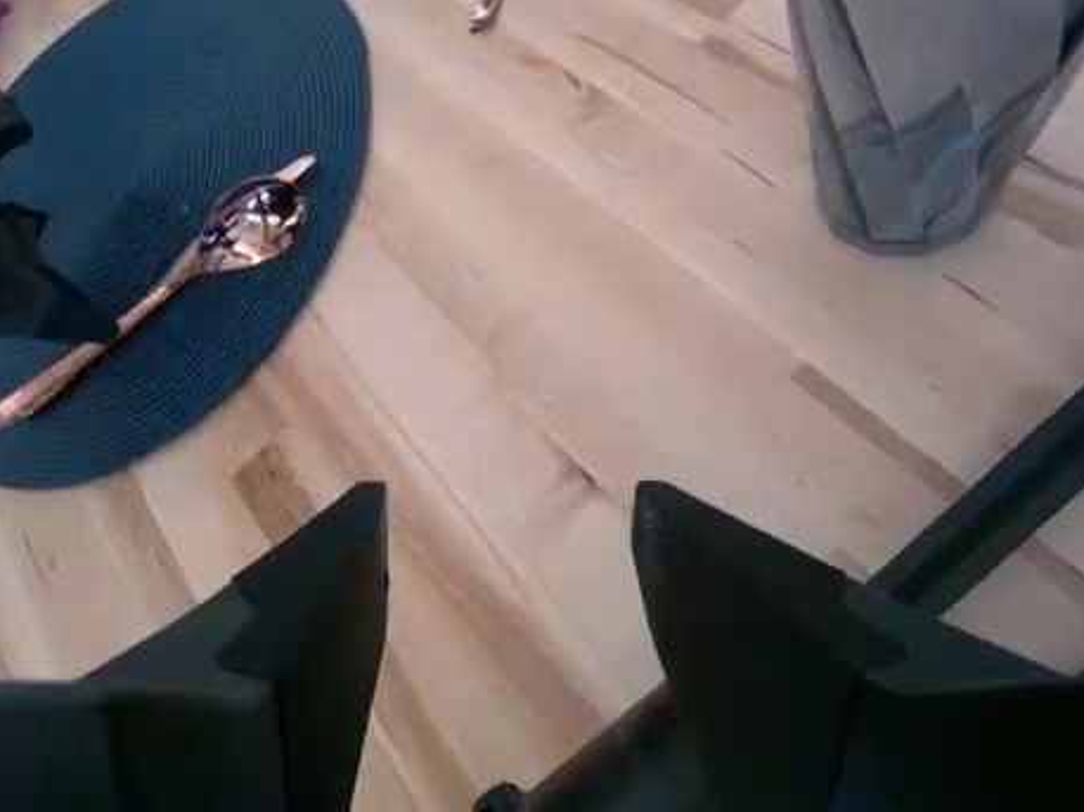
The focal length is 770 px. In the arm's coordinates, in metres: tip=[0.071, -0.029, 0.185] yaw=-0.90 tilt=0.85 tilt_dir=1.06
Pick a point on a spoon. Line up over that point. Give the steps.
Spoon: at (157, 292)
Where the gripper would land: (689, 641)
Offset right in the picture ≈ -0.272 m
Offset up in the picture ≈ 0.201 m
Picture right, in the arm's axes = (cos(yaw), sin(yaw)) = (cos(-0.90), sin(-0.90)) = (0.622, -0.783)
Picture up, in the arm's axes = (-sin(yaw), cos(yaw)) = (0.783, 0.622)
Move = offset right × picture right + offset up × picture up = -0.272 × (0.622, -0.783) + 0.201 × (0.783, 0.622) = (-0.012, 0.338) m
New position = tip + move = (0.071, -0.029) + (-0.012, 0.338) = (0.059, 0.309) m
Distance to move = √((-0.012)² + 0.338²) = 0.338 m
Lined up already (within 0.02 m)? 0.338 ≥ 0.02, so no
